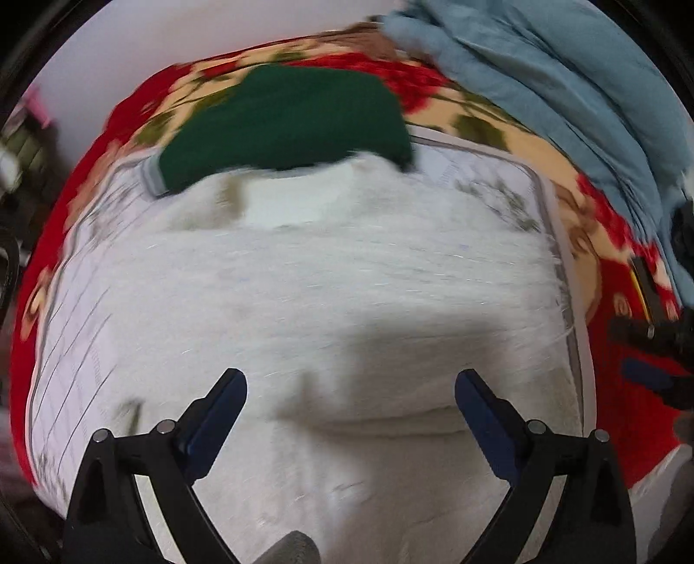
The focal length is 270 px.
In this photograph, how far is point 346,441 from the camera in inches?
7.33

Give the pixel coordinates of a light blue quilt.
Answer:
(564,87)

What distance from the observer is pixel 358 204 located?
10.56 inches

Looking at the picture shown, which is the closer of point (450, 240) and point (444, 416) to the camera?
point (444, 416)

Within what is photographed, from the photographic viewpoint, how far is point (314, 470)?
176 millimetres

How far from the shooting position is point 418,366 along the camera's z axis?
208mm

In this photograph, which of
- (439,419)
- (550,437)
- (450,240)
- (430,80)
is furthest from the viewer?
(430,80)

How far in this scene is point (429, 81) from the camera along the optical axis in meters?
0.440

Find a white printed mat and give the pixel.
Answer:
(87, 313)

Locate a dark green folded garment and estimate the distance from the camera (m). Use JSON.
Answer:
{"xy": [286, 121], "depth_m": 0.288}

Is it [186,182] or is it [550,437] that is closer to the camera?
[550,437]

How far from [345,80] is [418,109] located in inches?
6.02

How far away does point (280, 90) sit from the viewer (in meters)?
0.310

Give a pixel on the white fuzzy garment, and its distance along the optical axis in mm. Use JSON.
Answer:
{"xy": [347, 282], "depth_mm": 242}

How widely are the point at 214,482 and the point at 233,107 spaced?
486 mm

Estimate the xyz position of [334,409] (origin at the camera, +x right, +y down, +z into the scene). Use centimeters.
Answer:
(-1.2, 9.4, 19.8)

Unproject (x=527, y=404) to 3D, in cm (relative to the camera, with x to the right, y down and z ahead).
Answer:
(16.3, 10.2, 18.6)

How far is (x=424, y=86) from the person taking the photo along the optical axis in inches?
16.86

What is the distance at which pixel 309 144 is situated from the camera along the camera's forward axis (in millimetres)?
281

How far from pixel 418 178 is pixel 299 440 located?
1.029 ft

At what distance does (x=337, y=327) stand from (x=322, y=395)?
0.060 metres

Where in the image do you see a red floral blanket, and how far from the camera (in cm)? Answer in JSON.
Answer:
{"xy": [433, 85], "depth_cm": 43.3}
